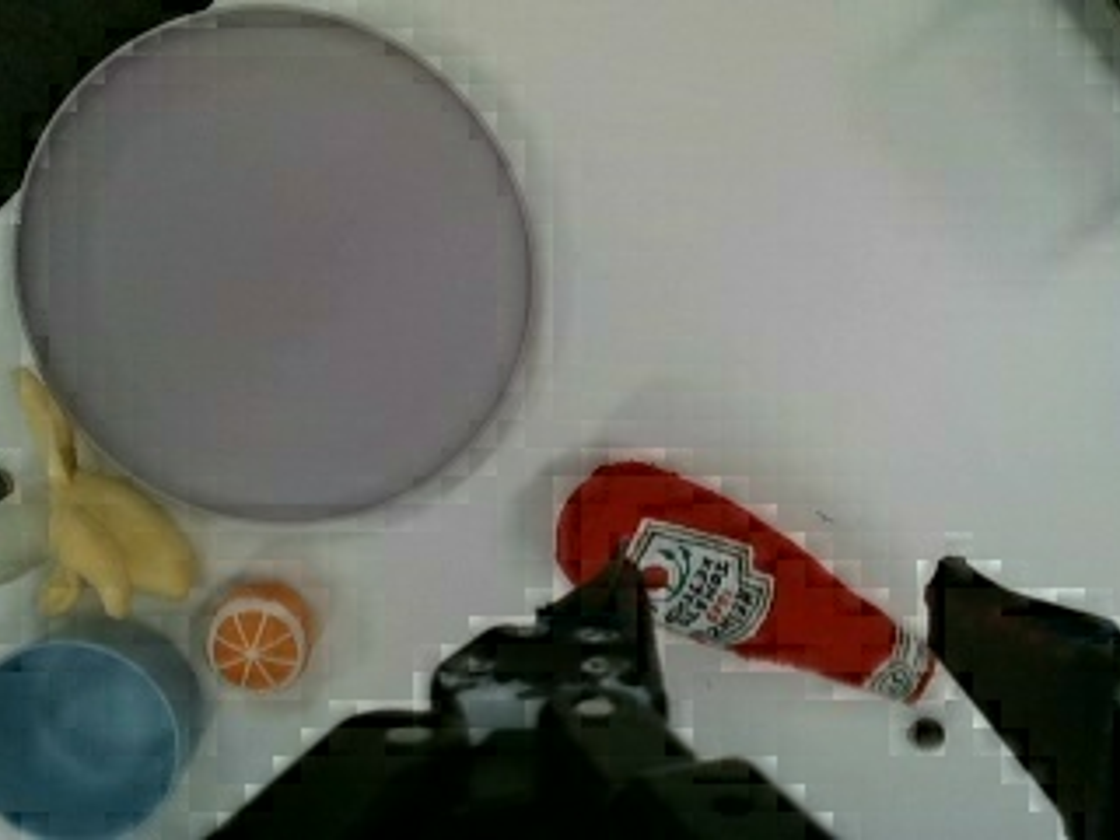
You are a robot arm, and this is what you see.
Report the longest visible dimension of the Ketchup @ (736, 586). Roughly is fine.

About 20 cm, I think.

Would the Ketchup @ (736, 586) go between two walls 4 cm apart? Yes or no?

No.

